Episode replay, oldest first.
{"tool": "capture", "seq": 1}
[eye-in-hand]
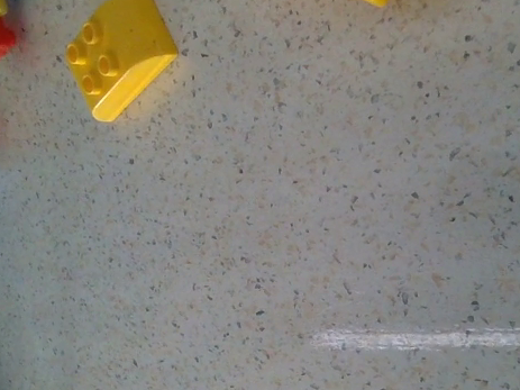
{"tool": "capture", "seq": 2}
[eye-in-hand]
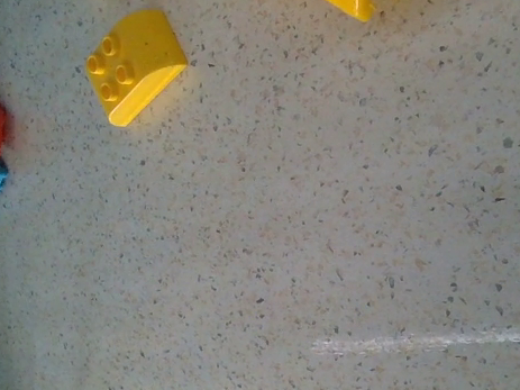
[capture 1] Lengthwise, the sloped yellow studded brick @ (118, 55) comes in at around 5 cm.
